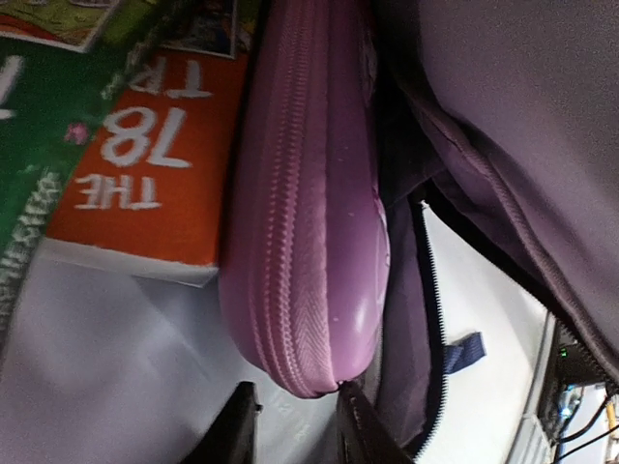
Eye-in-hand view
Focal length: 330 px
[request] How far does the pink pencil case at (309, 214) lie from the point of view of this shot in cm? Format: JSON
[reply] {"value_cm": 7.1}
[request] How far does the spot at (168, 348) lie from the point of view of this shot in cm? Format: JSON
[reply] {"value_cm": 14.1}
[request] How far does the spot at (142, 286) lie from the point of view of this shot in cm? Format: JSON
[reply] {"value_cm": 14.5}
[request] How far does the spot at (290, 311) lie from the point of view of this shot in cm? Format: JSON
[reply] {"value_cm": 7.0}
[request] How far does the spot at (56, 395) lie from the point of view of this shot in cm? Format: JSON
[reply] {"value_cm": 10.4}
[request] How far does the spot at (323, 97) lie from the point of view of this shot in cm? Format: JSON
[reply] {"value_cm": 7.6}
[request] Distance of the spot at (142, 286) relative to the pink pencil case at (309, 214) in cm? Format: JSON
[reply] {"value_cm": 11.2}
